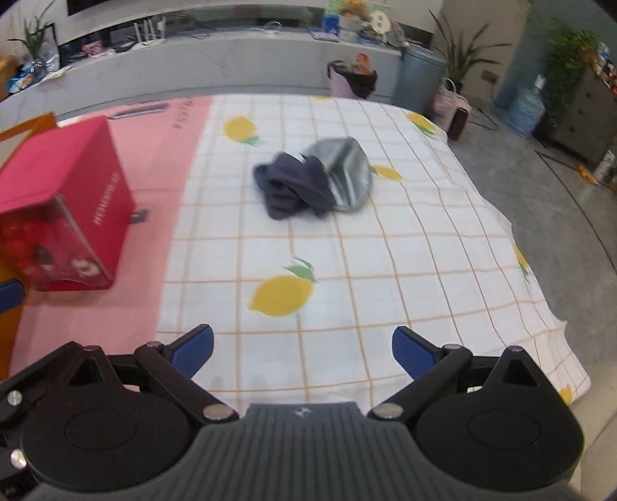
Operator: Estimate the distance that separates the surface at column 216, row 105 and the surface at column 401, row 256. (in millimetres) A rough figure will do.
Robot: 372 millimeters or so.
Operator: In terms of depth, which comes first from the camera: the surface at column 474, row 120 or the surface at column 117, row 288?
Robot: The surface at column 117, row 288, I think.
Operator: How far away does the surface at column 216, row 105 sit from the point where this was shot (millimetres)? A rough figure will do.
Robot: I'd estimate 412 millimeters.
Operator: Looking at this photo, what's the depth of the surface at column 526, row 243 (millimetres)? A rough figure will do.
Robot: The depth is 929 millimeters.
Operator: camera to the surface at column 508, row 79 distance pls
(in millimetres) A rough figure will do.
Robot: Approximately 1507 millimeters.
Operator: The surface at column 401, row 256 is how far from the camera (millimetres)? A rough figure will do.
Robot: About 278 millimeters.
Operator: I want to know how far the surface at column 439, row 64 is from the camera. (in millimetres) A rough figure will do.
Robot: Its depth is about 1117 millimeters.
